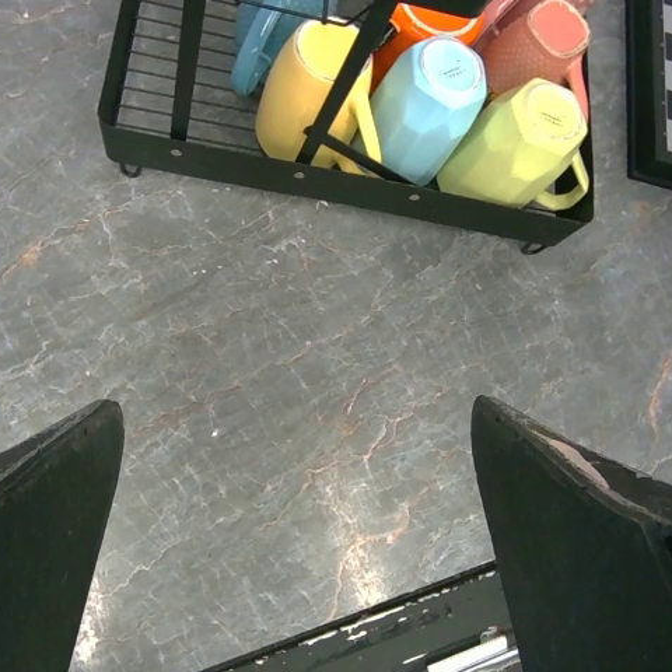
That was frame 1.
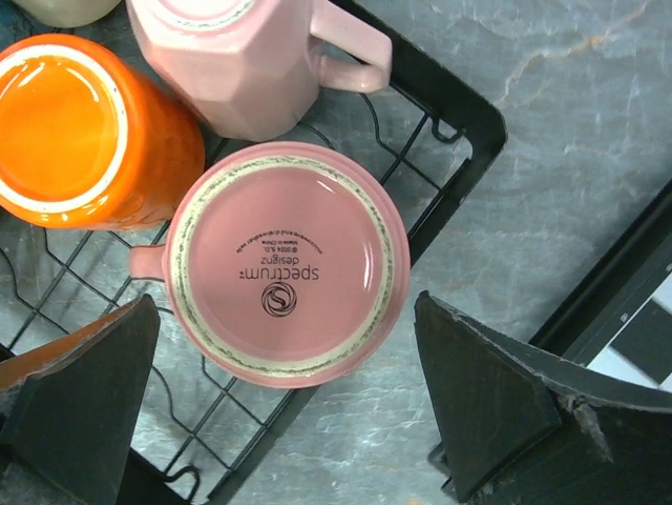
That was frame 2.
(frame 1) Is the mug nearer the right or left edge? right
